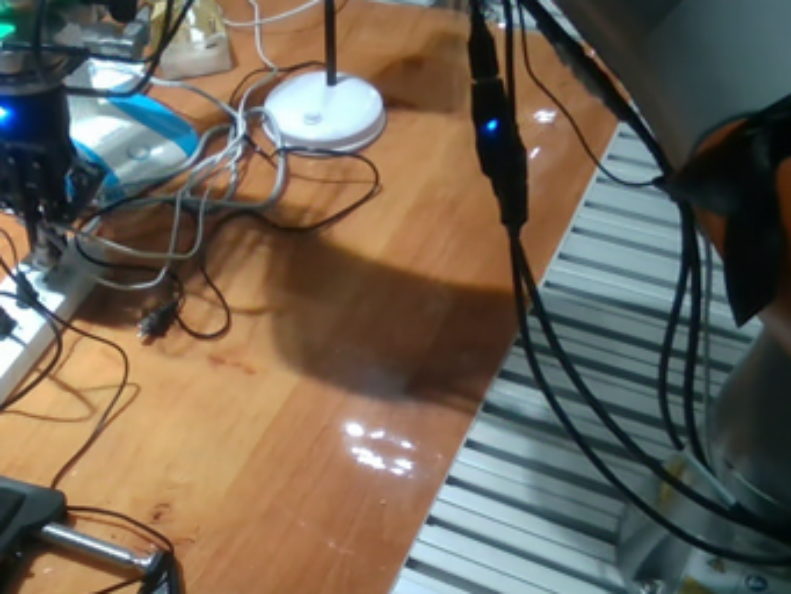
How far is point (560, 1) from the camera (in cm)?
57.6
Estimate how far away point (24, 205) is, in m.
1.004
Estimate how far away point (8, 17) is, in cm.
86.7
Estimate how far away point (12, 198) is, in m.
0.998
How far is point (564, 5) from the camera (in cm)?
57.6
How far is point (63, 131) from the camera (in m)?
0.946
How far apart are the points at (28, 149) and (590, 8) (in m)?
0.562
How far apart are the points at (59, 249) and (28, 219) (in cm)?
4.0
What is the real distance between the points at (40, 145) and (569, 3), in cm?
53.4
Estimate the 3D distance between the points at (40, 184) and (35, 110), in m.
0.077
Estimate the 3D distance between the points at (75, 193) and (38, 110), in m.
0.084
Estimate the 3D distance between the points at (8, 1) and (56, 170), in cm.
16.1
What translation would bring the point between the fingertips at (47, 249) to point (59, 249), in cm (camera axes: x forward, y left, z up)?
-1.5, -1.5, -0.2
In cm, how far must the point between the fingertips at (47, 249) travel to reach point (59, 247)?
2.2
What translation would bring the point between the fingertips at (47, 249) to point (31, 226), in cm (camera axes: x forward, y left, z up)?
-1.4, 1.2, 2.0
